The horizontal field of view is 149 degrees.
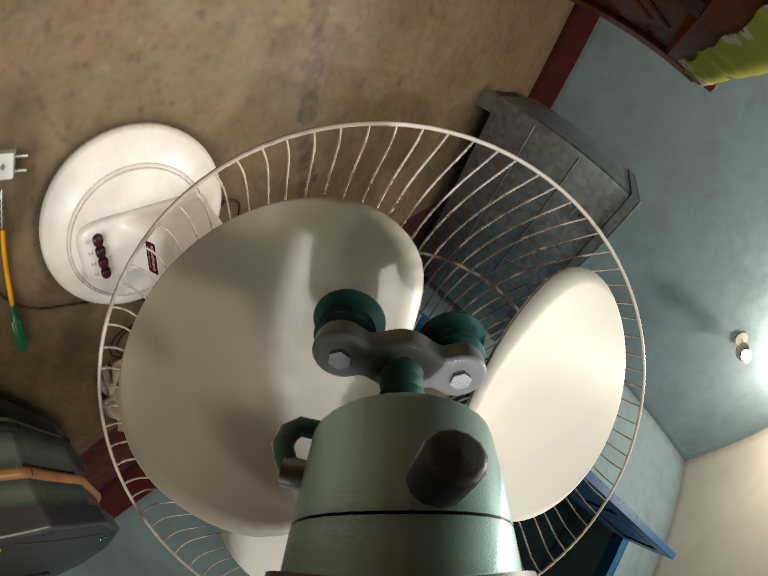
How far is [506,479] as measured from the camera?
17.2 centimetres

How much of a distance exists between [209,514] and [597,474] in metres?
1.699

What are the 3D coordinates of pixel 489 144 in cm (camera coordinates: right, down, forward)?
(6.5, -8.8, 15.9)

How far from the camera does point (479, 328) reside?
0.128 meters

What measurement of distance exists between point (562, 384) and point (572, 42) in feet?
4.651

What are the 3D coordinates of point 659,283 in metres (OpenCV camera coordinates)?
(1.359, -0.022, 1.003)

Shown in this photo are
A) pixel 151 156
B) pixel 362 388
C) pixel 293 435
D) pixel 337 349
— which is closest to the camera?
pixel 293 435

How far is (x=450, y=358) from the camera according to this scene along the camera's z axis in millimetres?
108

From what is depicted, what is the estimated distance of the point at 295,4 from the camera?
0.778 ft

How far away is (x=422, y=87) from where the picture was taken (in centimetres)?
55.4

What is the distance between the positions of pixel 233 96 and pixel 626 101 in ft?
4.540

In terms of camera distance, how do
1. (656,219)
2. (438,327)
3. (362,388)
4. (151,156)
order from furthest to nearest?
1. (656,219)
2. (151,156)
3. (362,388)
4. (438,327)

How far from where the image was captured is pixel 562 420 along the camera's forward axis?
6.42 inches

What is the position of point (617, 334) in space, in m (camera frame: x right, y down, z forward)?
(0.163, 0.033, 0.159)

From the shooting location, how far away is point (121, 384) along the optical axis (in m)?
0.120

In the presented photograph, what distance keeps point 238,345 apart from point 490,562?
0.149m

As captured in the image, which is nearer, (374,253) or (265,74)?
(374,253)

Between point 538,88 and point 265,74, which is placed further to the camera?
point 538,88

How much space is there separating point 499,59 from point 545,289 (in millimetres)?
914

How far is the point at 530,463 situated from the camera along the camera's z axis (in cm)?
17.0

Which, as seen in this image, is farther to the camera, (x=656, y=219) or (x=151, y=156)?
(x=656, y=219)

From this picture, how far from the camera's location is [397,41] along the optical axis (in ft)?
1.310

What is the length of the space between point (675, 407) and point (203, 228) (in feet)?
7.829
